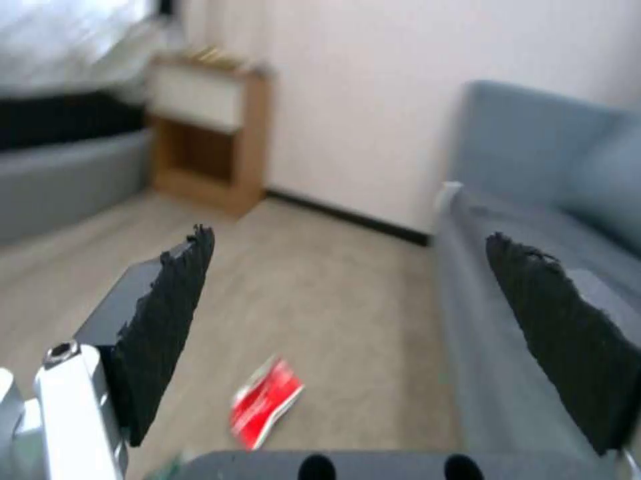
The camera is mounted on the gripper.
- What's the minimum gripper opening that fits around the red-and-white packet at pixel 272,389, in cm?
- Close to 9.6 cm.
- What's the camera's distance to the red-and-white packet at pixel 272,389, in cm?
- That's 64.9 cm.
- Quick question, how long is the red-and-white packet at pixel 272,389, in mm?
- It measures roughly 159 mm.
